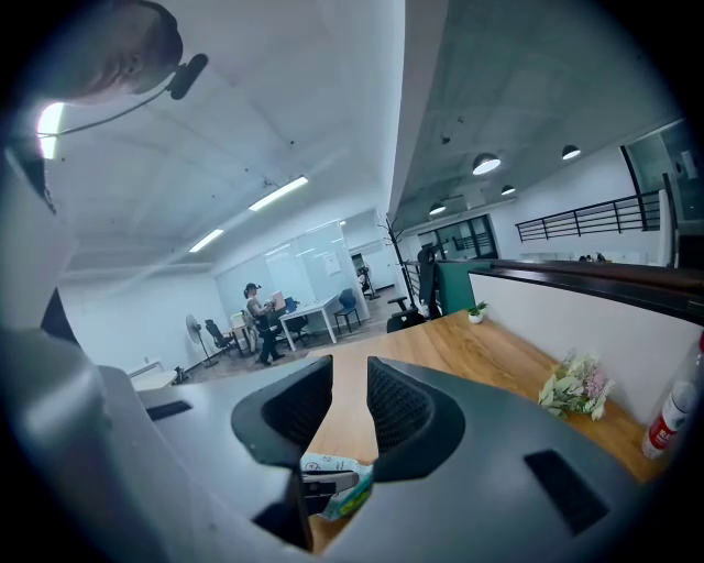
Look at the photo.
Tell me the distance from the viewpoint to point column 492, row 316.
approx. 631 mm
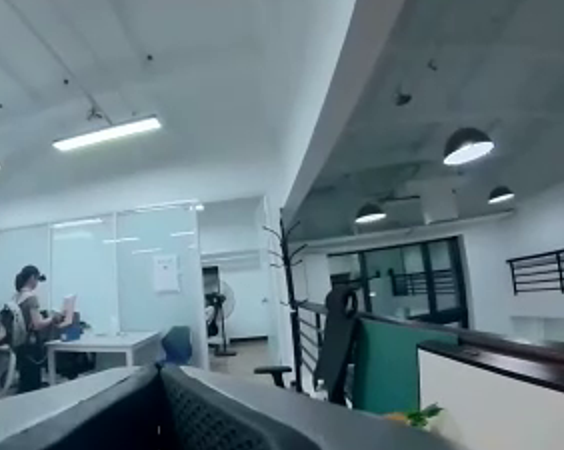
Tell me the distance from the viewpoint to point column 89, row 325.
approx. 3197 mm
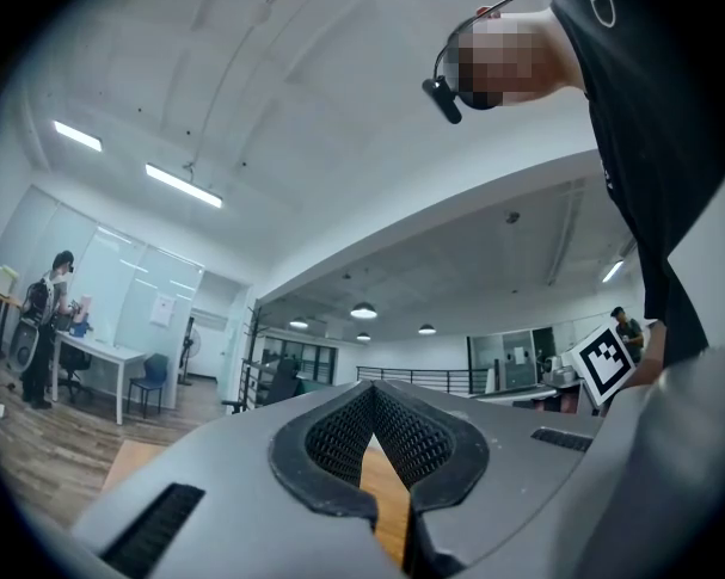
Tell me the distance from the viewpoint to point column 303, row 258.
approx. 2326 mm
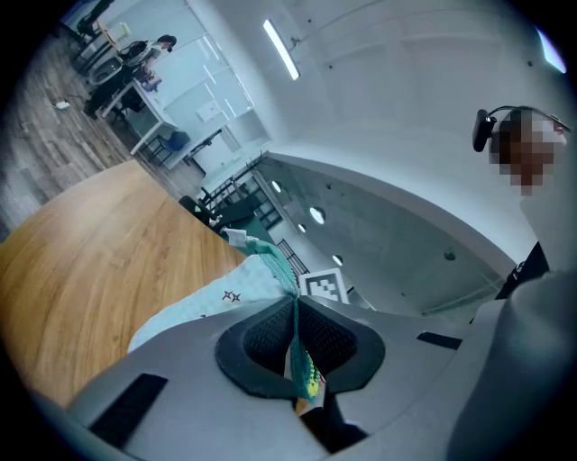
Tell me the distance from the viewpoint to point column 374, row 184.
approx. 1273 mm
